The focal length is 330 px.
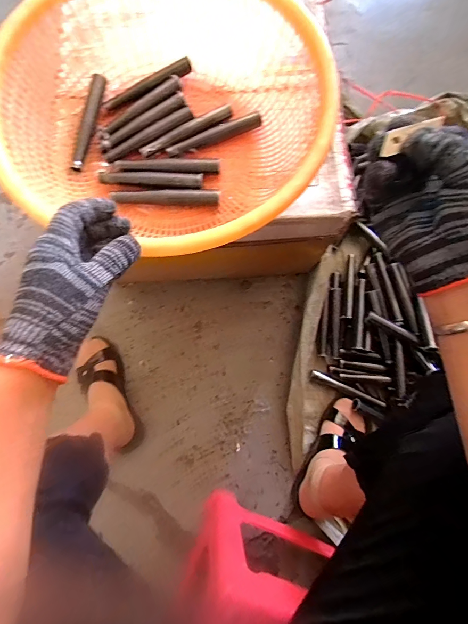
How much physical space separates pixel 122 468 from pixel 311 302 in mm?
506

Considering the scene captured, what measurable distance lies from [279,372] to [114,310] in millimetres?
390

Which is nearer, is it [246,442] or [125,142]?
[125,142]

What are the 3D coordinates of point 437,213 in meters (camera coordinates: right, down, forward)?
(0.149, -0.072, 0.244)

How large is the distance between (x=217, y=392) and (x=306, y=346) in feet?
0.705

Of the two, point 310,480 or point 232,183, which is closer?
point 232,183

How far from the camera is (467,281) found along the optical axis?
237mm

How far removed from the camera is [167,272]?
2.463ft

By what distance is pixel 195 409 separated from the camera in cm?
71.5

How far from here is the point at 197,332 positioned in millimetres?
743

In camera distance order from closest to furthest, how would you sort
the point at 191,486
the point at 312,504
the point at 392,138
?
the point at 392,138
the point at 312,504
the point at 191,486

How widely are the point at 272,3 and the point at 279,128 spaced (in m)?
0.144

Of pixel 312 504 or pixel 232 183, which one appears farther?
pixel 312 504

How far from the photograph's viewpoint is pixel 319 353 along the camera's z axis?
0.730 m

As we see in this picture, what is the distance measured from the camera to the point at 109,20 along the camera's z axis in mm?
431

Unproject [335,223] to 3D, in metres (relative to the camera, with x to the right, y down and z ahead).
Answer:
(0.149, -0.132, 0.488)

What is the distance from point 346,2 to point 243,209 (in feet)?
2.914

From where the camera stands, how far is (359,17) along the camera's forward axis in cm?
87.3

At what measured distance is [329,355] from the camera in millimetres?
718

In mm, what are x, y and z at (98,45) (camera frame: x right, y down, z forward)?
(-197, -386, 445)

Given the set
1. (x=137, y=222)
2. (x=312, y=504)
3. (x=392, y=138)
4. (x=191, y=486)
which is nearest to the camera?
(x=392, y=138)

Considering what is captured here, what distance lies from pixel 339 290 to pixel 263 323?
0.180 metres

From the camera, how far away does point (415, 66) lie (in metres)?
0.809
